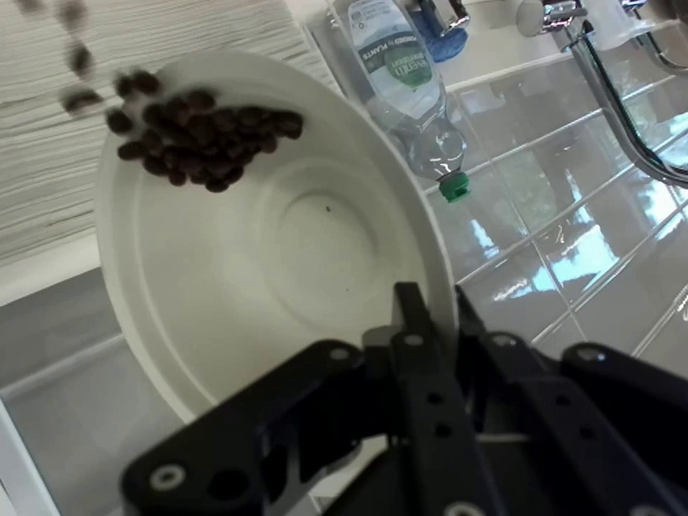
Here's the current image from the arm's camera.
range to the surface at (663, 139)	44.1 inches.
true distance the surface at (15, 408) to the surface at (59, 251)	5.3 inches.
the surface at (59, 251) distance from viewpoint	10.7 inches.
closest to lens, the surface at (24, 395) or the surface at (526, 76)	The surface at (24, 395).
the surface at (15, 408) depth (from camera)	13.2 inches.
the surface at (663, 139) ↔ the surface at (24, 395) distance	48.2 inches.
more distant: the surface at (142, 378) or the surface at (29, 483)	The surface at (142, 378).
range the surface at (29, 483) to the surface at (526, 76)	29.2 inches.
